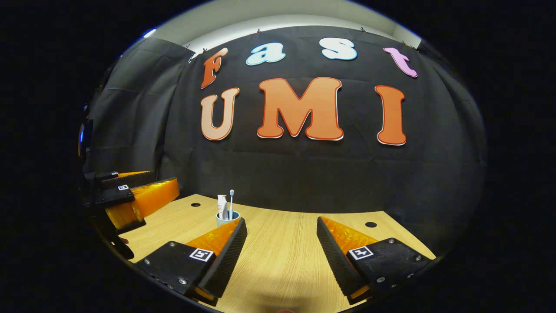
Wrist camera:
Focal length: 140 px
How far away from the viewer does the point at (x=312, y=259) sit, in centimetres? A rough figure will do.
28 cm

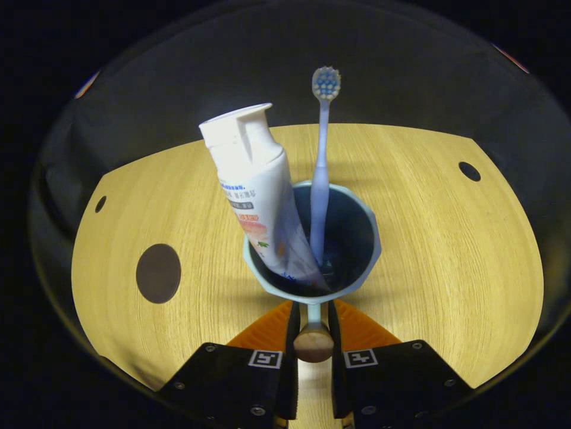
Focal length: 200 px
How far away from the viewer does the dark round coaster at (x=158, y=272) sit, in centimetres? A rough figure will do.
22 cm

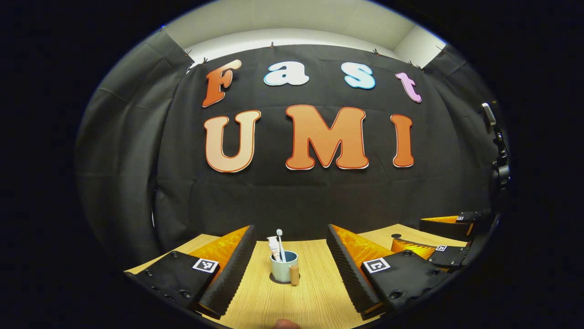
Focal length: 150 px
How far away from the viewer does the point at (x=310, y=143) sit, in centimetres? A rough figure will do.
65 cm

